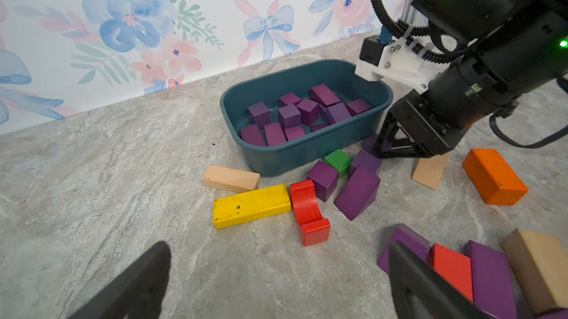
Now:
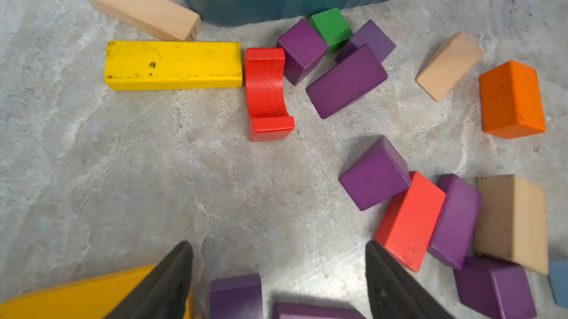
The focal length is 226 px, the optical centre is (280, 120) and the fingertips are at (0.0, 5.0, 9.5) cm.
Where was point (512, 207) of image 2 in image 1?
[531, 256]
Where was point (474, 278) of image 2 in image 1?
out of view
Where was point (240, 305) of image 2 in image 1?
out of view
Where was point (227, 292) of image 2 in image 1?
out of view
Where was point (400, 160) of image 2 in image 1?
[422, 240]
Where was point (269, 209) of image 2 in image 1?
[329, 297]
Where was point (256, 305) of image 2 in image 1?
out of view
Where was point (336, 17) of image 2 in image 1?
[339, 154]
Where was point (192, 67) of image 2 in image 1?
[260, 203]
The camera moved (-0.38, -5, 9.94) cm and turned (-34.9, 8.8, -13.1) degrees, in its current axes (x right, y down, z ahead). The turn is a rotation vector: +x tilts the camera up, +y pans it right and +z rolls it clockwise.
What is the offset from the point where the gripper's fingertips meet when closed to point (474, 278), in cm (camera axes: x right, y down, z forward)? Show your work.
In image 1: out of view, so can't triangulate
Estimated depth ≈ 15.8 cm
Right of the camera ≈ 13.7 cm
Down from the camera ≈ 10.4 cm
From the fingertips = (right, down, depth) - fingertips = (13.7, 10.4, 15.8) - (0.0, 5.0, 9.5) = (13.7, 5.4, 6.3) cm
Between the fingers? no
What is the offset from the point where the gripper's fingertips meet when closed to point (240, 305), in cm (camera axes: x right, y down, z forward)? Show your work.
In image 1: out of view, so can't triangulate
Estimated depth ≈ 13.0 cm
Right of the camera ≈ -2.3 cm
Down from the camera ≈ 10.0 cm
From the fingertips = (right, down, depth) - fingertips = (-2.3, 10.0, 13.0) - (0.0, 5.0, 9.5) = (-2.3, 5.0, 3.5) cm
Between the fingers? no
